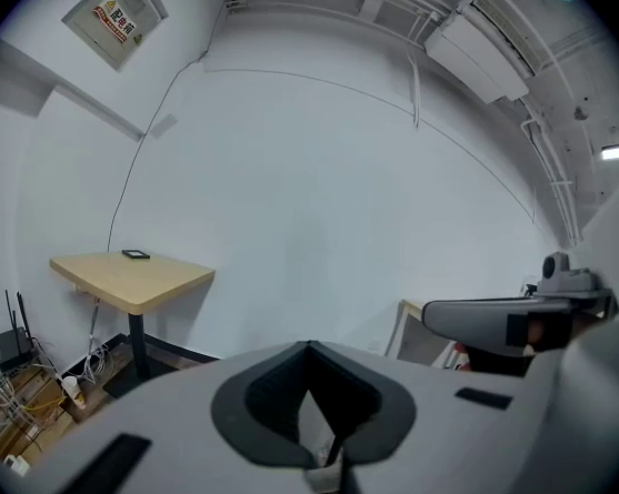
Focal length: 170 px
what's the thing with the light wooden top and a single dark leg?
That's a small table standing against the wall.
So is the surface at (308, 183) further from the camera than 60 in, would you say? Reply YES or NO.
NO
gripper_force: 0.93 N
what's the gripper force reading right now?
The gripper force reads 0.93 N.
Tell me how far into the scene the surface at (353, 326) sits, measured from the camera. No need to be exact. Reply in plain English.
It's about 37 in away.
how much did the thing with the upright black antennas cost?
I can't tell its price from a photo.
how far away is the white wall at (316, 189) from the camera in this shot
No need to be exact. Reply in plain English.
Maybe 34 in.
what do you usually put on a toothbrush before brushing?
Toothpaste
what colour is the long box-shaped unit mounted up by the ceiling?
It's white.
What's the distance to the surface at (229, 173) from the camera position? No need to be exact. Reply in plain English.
Its depth is about 31 in.
